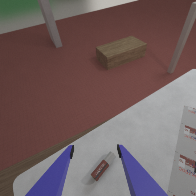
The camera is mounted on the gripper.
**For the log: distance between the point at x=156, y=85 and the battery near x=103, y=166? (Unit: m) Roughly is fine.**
About 1.6 m.

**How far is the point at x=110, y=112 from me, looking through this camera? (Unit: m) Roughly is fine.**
About 1.4 m.

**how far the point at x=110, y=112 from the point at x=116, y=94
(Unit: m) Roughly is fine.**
About 0.3 m.

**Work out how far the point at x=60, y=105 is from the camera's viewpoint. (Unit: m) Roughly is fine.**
About 1.5 m.

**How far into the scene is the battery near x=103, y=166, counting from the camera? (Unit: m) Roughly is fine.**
About 0.2 m.

